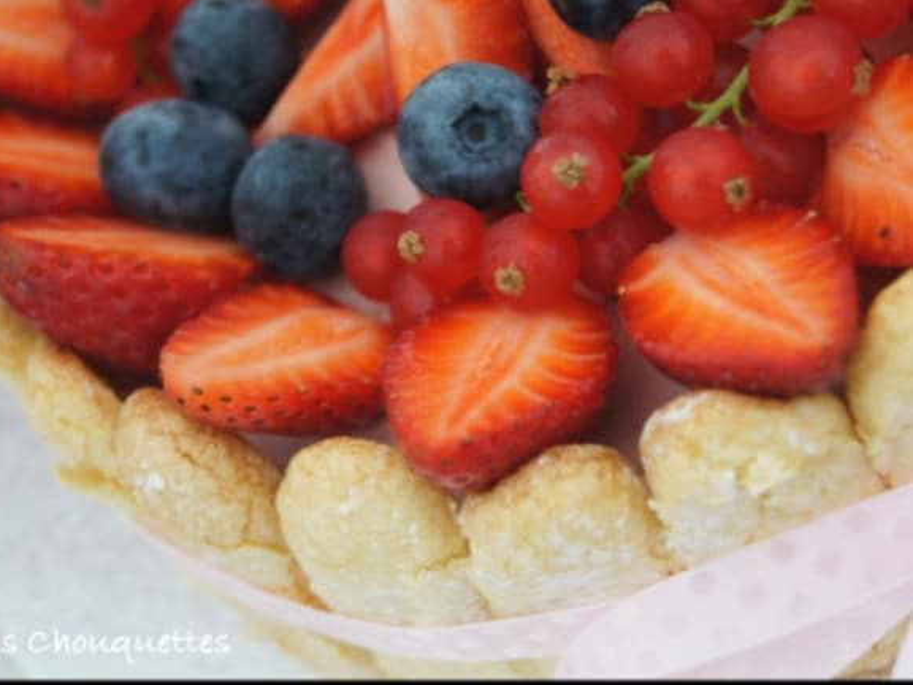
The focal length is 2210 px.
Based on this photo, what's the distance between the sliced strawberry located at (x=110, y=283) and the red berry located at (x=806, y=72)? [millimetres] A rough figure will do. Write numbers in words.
Seventy-eight millimetres

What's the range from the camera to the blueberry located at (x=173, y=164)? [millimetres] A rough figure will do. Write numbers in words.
Two hundred forty-four millimetres

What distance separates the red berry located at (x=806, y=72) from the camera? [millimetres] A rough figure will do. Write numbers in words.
Two hundred thirteen millimetres

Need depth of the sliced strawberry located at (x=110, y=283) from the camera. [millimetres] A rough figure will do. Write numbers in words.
Two hundred thirty-nine millimetres

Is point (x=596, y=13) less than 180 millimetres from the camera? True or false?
False

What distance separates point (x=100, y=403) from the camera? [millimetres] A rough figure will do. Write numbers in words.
Two hundred forty-six millimetres

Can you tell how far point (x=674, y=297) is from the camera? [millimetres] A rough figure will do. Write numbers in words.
Two hundred fifteen millimetres

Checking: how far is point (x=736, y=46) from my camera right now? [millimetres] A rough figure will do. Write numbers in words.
Two hundred thirty millimetres

